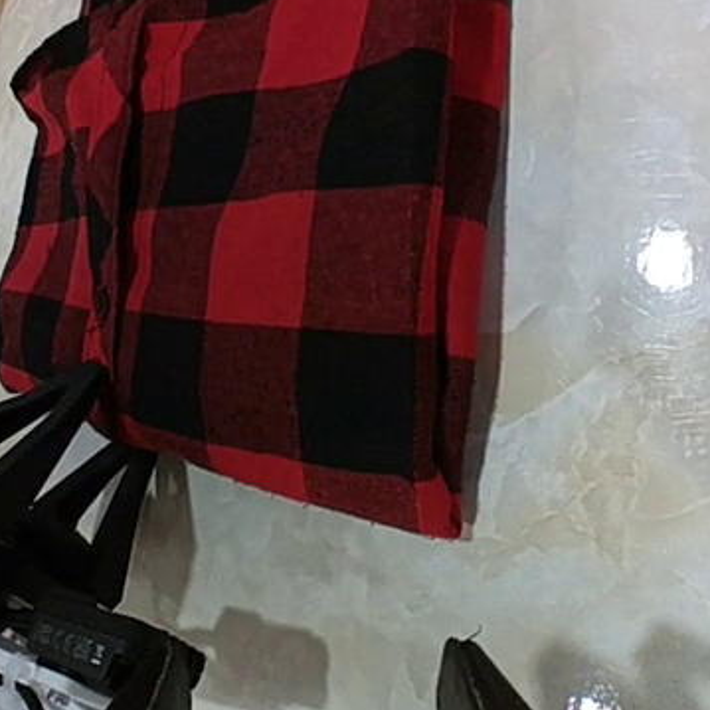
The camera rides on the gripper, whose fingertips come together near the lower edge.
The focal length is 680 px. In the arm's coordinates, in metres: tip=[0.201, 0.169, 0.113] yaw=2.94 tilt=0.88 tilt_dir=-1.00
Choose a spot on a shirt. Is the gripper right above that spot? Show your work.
Shirt: pixel (285, 175)
Where the gripper would land: (555, 558)
Gap right in the picture ≈ -0.069 m
Gap up in the picture ≈ 0.118 m
Picture right, in the arm's axes = (cos(yaw), sin(yaw)) = (cos(2.94), sin(2.94)) = (-0.980, 0.200)
Picture up, in the arm's axes = (-sin(yaw), cos(yaw)) = (-0.200, -0.980)
Move = gap right * picture right + gap up * picture up = -0.069 * (-0.980, 0.200) + 0.118 * (-0.200, -0.980) = (0.044, -0.129) m
Goal = tip + move = (0.201, 0.169) + (0.044, -0.129) = (0.245, 0.040) m
Distance to move = sqrt(0.044^2 + (-0.129)^2) = 0.136 m
Lined up (within 0.02 m)? 0.136 >= 0.02, so no
